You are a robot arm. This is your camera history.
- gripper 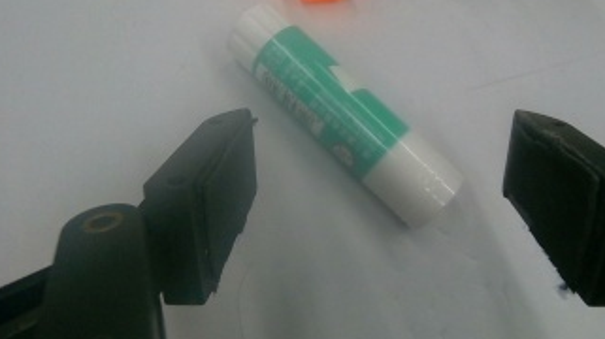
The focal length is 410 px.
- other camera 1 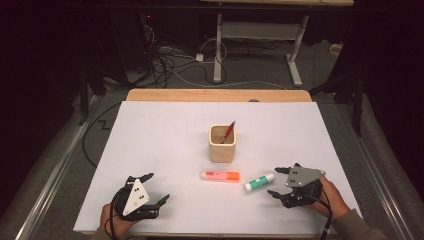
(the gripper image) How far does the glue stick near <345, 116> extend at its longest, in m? Approximately 0.10 metres.
